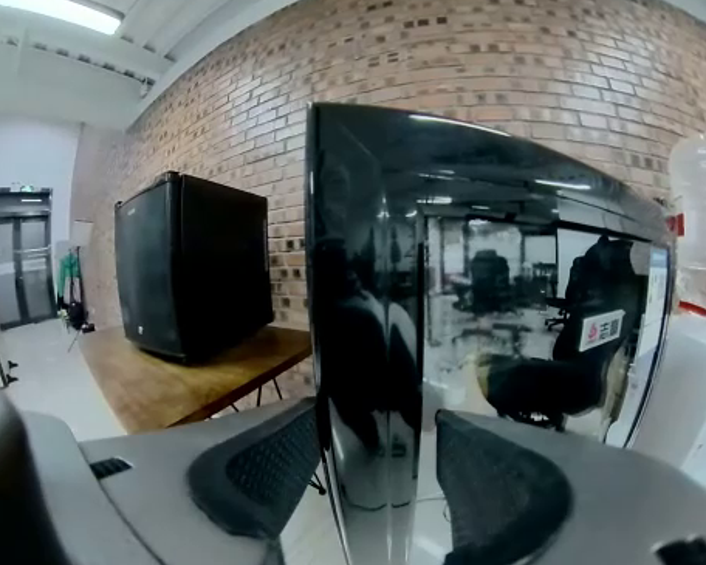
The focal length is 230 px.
**Question:** Who's closer to the camera, point (398, 347) or point (274, 92)?
**Answer:** Point (398, 347)

**Question:** I'm wondering how far point (398, 347) is from point (274, 92). In centimeters, please.
**Answer:** 131.4 cm

**Question:** Depth check: which is nearer the camera, point (236, 418) or point (277, 342)?
**Answer:** Point (236, 418)

**Question:** Distance of point (299, 96) from the lens? In centimeters, please.
**Answer:** 87.3 cm

